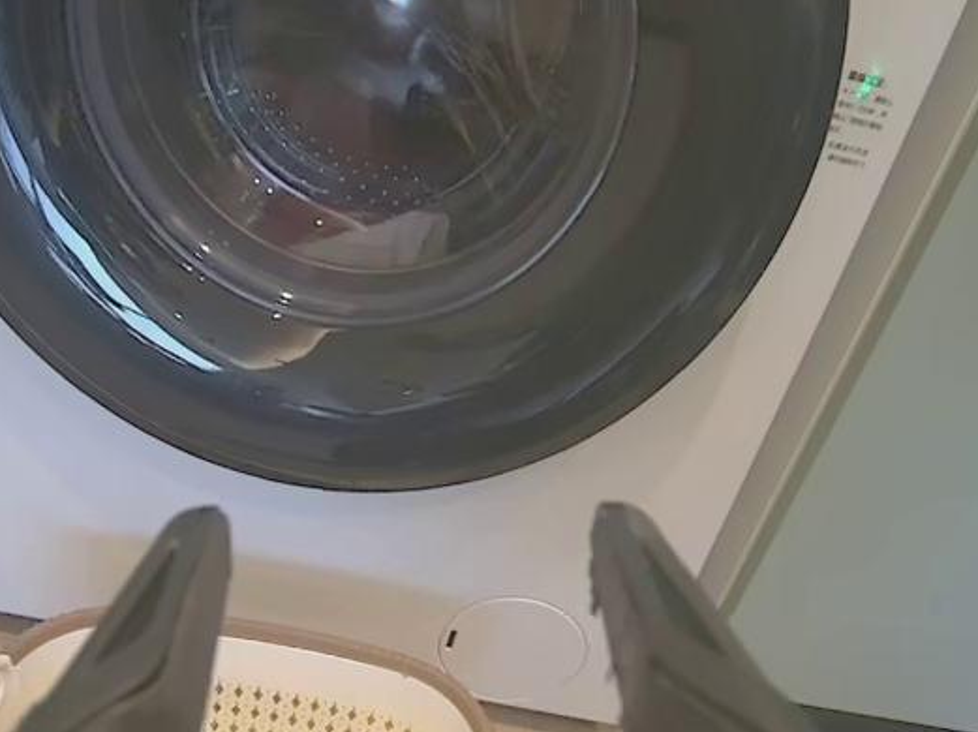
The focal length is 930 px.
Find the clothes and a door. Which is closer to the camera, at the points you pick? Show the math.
Clothes: pixel (368, 237), depth ~ 55.5 cm
Door: pixel (723, 149), depth ~ 47.7 cm
Comparison: 47.7 < 55.5
Closer to the camera: door
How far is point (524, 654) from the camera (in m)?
0.717
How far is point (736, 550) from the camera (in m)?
0.669
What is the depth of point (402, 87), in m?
0.516
